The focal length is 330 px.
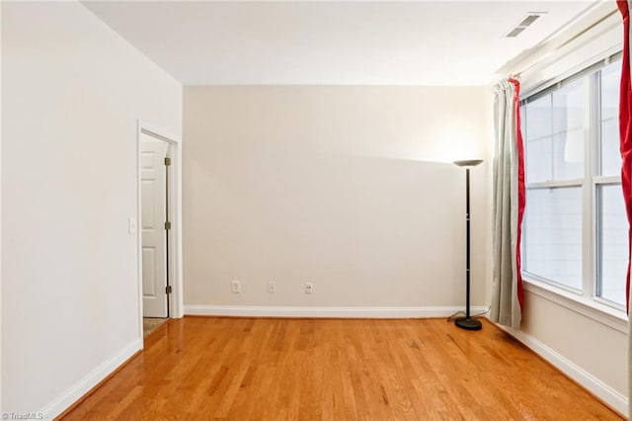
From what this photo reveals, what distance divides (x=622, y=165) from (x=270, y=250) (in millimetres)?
3026

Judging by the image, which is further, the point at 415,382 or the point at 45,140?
the point at 415,382

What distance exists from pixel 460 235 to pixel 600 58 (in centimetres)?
200

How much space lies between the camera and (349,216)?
371 centimetres

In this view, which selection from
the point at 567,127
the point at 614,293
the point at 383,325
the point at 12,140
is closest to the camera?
the point at 12,140

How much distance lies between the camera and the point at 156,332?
130 inches

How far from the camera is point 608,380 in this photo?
83.5 inches

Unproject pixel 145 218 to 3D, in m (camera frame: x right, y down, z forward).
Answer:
(-1.90, 0.09, 3.66)

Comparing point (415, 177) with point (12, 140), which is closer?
point (12, 140)

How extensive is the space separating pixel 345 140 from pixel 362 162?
12.5 inches

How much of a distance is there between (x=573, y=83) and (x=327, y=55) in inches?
77.5

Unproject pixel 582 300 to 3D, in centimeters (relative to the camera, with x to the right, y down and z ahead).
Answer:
(190, 64, 234)

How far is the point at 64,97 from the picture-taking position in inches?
80.7

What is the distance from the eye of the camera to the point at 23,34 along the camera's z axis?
177 centimetres

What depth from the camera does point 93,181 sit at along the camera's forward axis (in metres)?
2.29

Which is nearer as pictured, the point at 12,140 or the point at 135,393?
the point at 12,140

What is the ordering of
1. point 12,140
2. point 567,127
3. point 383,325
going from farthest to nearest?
point 383,325 → point 567,127 → point 12,140

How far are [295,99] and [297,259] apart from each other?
1.81 metres

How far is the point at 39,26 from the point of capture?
6.12ft

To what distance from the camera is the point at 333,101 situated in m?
3.71

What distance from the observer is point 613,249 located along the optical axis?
2234 millimetres

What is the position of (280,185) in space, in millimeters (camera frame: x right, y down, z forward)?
(-398, -286, 3719)

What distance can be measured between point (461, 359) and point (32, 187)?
3218 millimetres
